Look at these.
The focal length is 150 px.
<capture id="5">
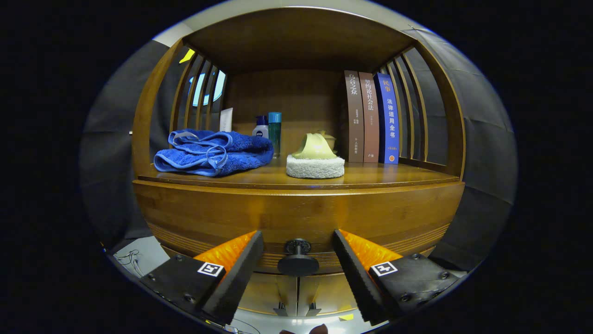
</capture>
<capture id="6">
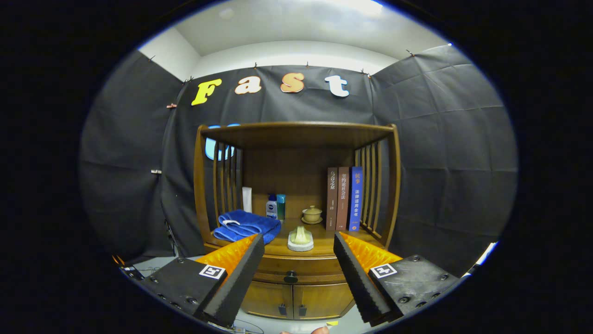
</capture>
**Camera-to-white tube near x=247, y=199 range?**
62.4 centimetres

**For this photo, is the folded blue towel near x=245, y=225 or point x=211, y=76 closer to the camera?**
the folded blue towel near x=245, y=225

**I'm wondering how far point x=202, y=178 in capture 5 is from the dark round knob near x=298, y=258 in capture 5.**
14.6 centimetres

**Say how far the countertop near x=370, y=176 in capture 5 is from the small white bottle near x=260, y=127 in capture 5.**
34.4 centimetres

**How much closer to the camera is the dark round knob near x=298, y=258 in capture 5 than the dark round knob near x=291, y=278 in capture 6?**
19.9 centimetres

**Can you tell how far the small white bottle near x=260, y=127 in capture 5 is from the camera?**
40.8 centimetres

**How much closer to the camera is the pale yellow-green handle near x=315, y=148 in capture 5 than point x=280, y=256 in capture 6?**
16.4 centimetres

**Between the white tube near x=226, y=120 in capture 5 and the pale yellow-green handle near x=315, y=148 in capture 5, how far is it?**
34.6 centimetres

